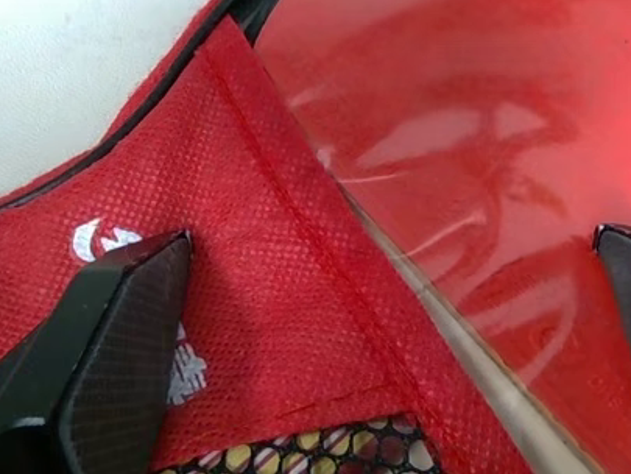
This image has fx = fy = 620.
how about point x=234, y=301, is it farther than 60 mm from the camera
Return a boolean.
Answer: True
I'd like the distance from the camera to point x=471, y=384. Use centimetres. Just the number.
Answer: 9.6
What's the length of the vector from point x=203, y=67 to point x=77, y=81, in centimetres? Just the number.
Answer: 2.7
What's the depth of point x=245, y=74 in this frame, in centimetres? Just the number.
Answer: 11.6
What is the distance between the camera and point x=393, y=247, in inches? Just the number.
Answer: 4.0
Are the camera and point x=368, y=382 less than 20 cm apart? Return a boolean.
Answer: True
